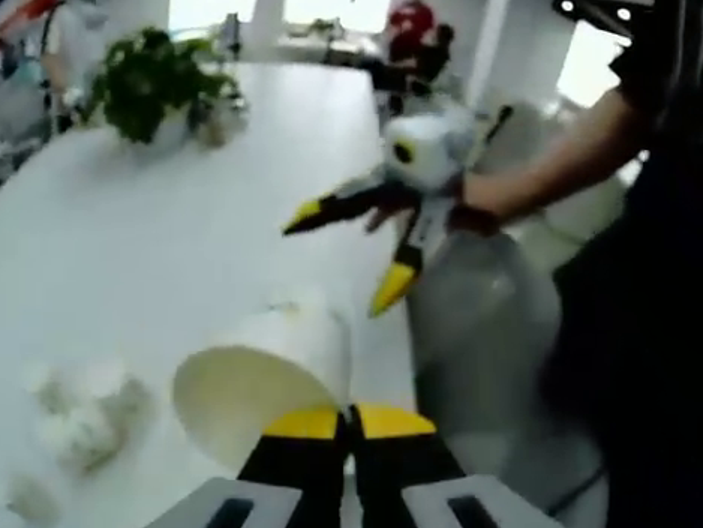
From the viewpoint of this photo, the surface at (423, 212) is 29 centimeters away.
A straight line from the surface at (423, 212) to the surface at (108, 179) would be 71 centimeters long.
From the lens, the surface at (108, 179) is about 57 centimeters away.
The surface at (287, 86) is at a depth of 118 centimeters.
Measured point to point, the surface at (556, 101) and the surface at (564, 54) are 77 centimeters apart.
Looking at the surface at (564, 54) and the surface at (475, 35), the camera sits closer to the surface at (564, 54).
The distance separating the surface at (475, 35) and the surface at (361, 2) is roughly 177 centimeters.
The surface at (361, 2) appears at a camera distance of 339 centimeters.
